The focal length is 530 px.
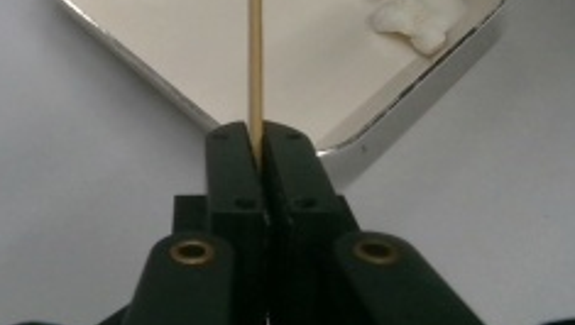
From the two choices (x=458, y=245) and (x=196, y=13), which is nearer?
(x=458, y=245)

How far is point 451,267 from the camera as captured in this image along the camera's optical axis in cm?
16.7

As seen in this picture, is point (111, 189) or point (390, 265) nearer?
point (390, 265)

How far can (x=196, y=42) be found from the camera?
0.660 feet

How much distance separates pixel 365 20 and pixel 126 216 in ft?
0.420

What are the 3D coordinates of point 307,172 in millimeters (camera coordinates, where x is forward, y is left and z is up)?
(89, -3, -2)

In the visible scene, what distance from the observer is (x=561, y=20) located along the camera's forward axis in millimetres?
247

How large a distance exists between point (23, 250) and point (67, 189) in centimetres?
2.3

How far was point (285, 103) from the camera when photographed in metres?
0.191

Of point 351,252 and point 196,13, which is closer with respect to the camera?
point 351,252

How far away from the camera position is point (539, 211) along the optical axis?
185 millimetres

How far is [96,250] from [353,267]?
4.11 inches

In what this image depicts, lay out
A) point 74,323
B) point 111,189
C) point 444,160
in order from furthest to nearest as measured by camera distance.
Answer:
point 444,160, point 111,189, point 74,323

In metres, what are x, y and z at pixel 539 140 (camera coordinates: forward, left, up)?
(0.204, -0.087, 0.008)

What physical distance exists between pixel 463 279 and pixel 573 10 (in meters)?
0.152

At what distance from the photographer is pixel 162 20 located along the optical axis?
205 mm

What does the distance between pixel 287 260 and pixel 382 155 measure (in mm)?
116

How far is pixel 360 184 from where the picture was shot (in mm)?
179

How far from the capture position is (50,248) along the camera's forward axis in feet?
0.479

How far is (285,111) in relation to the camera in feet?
0.621

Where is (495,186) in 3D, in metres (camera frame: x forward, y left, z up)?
(0.188, -0.067, -0.008)

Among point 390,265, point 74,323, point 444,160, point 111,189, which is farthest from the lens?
point 444,160

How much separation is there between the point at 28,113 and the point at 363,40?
0.428 ft
